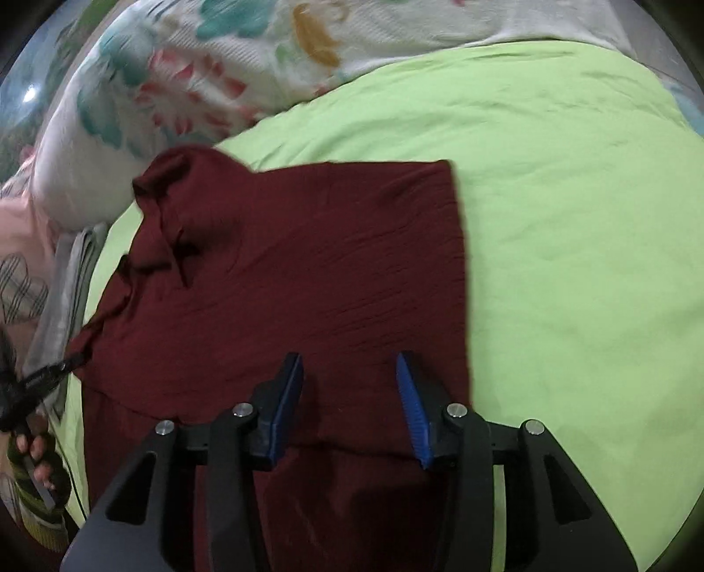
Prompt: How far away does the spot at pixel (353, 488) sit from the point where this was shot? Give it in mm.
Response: 105

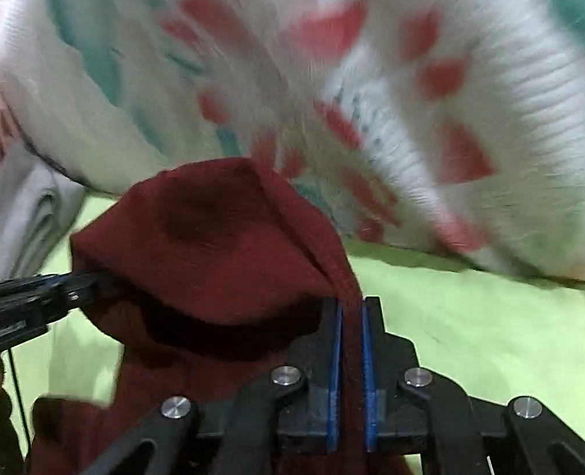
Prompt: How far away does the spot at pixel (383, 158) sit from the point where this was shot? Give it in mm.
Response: 207

